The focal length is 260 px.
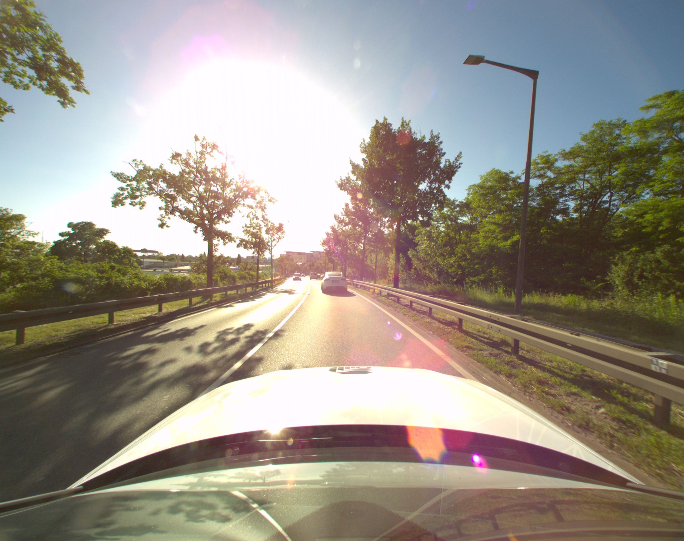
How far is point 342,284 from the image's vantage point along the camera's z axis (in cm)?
1844

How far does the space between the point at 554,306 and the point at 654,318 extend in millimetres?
3979

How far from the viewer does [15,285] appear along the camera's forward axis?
934 cm

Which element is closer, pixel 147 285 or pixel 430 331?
pixel 430 331

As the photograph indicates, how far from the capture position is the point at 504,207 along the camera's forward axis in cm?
2297

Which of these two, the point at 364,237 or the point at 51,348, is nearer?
the point at 51,348

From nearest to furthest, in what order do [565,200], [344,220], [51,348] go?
[51,348], [565,200], [344,220]

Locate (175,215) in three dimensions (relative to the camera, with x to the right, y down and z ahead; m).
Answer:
(-8.65, -2.64, 12.91)

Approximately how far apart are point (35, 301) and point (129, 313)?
9.51 ft

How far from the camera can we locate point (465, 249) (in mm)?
21147

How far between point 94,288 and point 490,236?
84.8 feet

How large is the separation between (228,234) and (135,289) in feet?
17.2

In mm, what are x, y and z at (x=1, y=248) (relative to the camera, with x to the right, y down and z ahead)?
(-12397, -717, 9198)

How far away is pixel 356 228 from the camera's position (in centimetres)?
2944

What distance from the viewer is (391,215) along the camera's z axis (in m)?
14.7

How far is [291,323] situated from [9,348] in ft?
18.3

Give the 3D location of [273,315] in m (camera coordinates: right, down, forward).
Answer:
(-2.57, 1.61, 9.00)

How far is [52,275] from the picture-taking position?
32.9 ft

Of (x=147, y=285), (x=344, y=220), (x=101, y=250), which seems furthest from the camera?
(x=344, y=220)

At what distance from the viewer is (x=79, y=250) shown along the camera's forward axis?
16.8m

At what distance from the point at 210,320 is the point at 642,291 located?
17.1 meters

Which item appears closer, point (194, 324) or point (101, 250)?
point (194, 324)

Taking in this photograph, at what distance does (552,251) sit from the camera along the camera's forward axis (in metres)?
17.0
